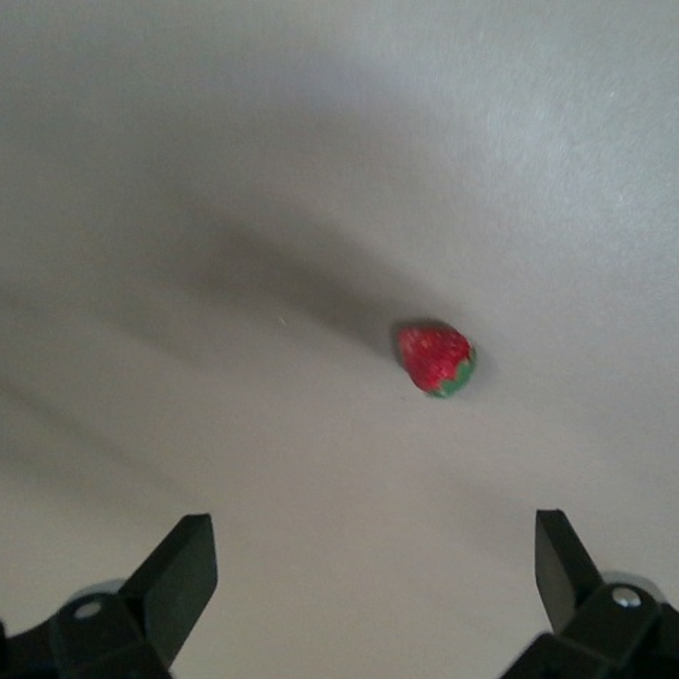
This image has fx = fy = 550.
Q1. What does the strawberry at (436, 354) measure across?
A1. 3.3 centimeters

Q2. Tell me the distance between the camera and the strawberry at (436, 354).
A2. 24.9 centimeters

